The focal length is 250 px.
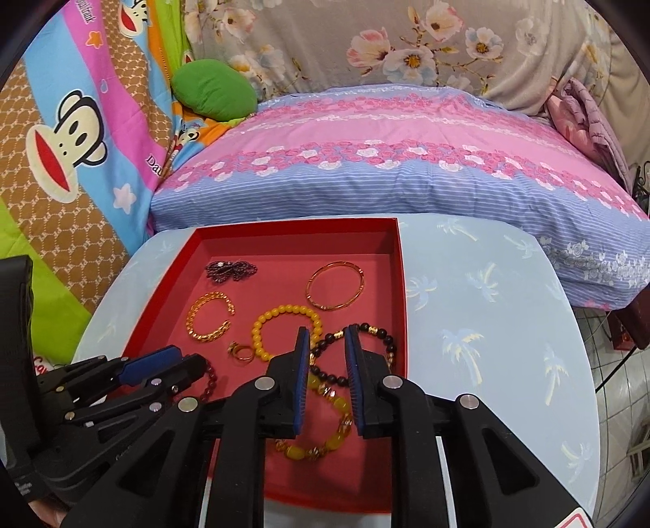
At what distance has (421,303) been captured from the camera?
22.2 centimetres

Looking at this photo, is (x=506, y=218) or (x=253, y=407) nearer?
(x=253, y=407)

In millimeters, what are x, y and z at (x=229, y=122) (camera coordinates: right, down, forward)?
(-317, -496, 679)

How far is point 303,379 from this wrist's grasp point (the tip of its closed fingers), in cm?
4.6

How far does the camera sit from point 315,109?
2.209ft

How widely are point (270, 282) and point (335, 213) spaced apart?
161 millimetres

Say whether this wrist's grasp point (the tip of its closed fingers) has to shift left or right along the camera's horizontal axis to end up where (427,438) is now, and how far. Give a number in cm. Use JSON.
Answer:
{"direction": "right", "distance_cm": 2.6}

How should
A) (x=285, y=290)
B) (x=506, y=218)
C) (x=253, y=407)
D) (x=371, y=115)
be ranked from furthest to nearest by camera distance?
(x=371, y=115), (x=506, y=218), (x=285, y=290), (x=253, y=407)

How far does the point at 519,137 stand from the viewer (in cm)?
45.8

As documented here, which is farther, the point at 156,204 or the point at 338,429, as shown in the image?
the point at 156,204

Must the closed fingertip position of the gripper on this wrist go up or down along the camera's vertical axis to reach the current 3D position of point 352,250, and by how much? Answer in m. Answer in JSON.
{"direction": "up", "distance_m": 0.061}

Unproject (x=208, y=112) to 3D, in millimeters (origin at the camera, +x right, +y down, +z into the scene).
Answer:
(-390, -534, 645)

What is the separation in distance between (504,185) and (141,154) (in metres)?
0.695

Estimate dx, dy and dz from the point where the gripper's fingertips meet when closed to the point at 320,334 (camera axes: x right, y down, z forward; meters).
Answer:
(-0.006, 0.016, 0.086)

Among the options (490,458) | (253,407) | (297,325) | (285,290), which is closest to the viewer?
(490,458)

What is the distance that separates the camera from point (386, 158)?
0.368 metres

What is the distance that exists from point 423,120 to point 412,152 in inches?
9.35

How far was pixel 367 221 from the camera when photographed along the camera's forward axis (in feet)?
0.799

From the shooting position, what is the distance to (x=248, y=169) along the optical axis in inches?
16.11

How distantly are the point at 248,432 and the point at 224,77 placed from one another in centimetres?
99.3

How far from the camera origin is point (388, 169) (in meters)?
0.340

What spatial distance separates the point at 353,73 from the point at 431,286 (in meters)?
0.998

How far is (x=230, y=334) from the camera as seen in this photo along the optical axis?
231 millimetres

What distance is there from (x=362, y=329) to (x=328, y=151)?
337 mm

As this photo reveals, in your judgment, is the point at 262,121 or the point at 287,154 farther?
the point at 262,121

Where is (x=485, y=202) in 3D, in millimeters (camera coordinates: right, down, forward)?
(232, -103, 302)

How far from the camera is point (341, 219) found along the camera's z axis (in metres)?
0.248
